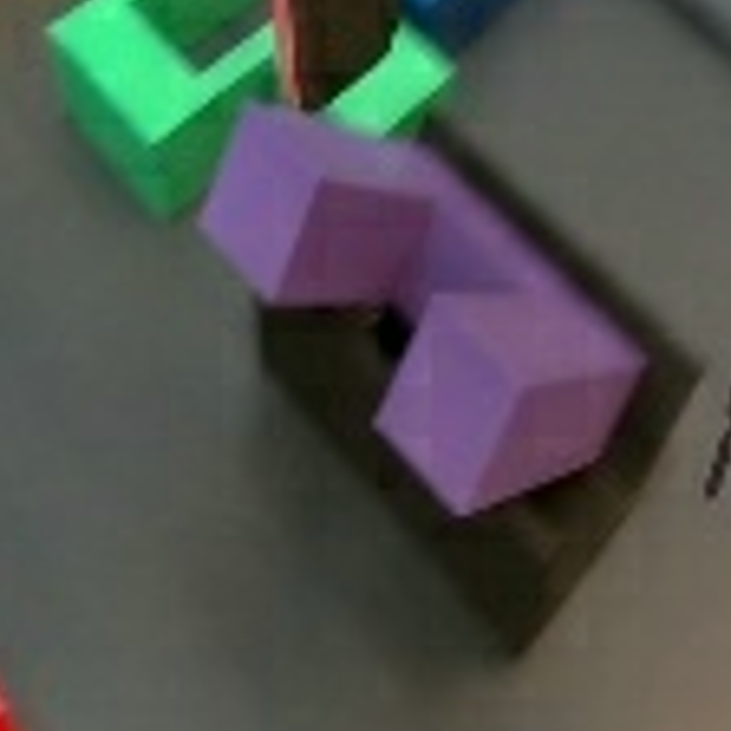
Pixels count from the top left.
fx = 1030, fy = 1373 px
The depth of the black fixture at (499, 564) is 11.5 in.
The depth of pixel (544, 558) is 10.7 in.
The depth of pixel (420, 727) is 11.8 in.
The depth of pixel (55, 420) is 13.6 in.
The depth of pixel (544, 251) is 13.5 in.
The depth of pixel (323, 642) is 12.3 in.
